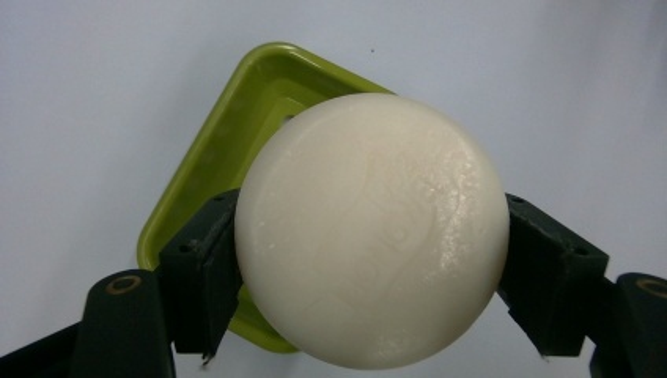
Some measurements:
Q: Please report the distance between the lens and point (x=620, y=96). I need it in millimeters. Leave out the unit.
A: 199
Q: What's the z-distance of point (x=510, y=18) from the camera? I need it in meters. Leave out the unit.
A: 0.207
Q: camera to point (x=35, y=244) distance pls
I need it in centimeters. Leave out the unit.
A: 18.3
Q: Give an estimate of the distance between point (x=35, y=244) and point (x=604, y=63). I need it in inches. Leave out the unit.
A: 13.4
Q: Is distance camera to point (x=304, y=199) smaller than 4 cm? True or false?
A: false
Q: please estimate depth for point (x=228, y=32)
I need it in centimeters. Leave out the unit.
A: 20.5
